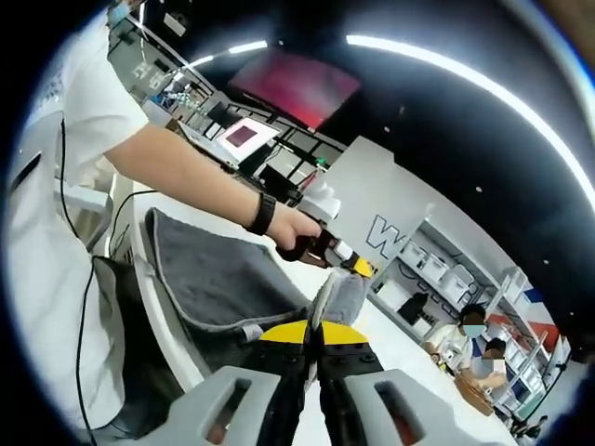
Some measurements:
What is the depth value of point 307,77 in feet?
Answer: 2.2 ft.
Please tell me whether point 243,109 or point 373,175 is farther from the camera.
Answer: Point 243,109.
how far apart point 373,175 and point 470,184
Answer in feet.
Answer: 5.1 ft.
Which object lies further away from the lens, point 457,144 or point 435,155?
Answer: Point 435,155.
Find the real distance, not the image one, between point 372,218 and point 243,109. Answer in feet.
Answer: 15.9 ft.
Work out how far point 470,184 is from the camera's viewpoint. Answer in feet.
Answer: 6.5 ft.
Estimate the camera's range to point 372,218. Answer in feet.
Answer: 9.4 ft.
